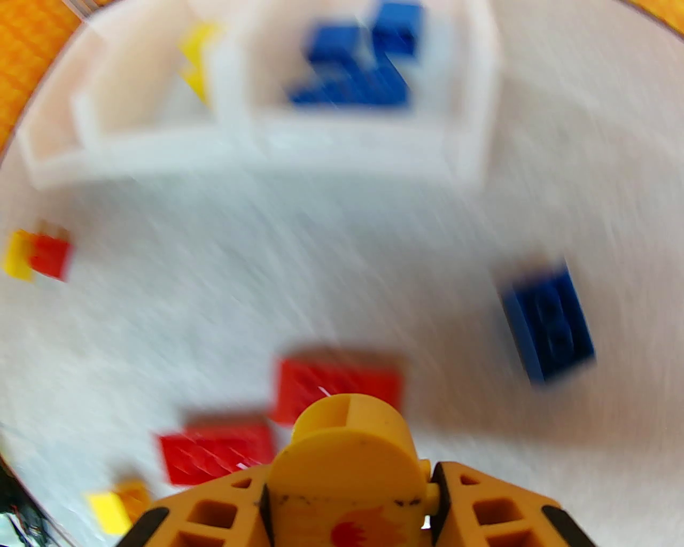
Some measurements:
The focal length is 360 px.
> camera to pixel (70, 283) distance pls
8.6 inches.
> Compare pixel (300, 499) with pixel (279, 299): which one is closer to the camera?
Pixel (300, 499).
> depth from camera for pixel (131, 337)
7.8 inches.
> Can you measure pixel (279, 299) to pixel (70, 283)?
7.4 inches.
> Tell me if pixel (563, 198) is beyond 3 inches from the camera. Answer yes or no.
Yes.
> Distance of pixel (494, 155) from the lens?
7.0 inches.
> I'm wondering how far pixel (293, 68) is from pixel (131, 337).
7.8 inches.
> Checking: how far is pixel (293, 68) from my camera right now?
7.2 inches.
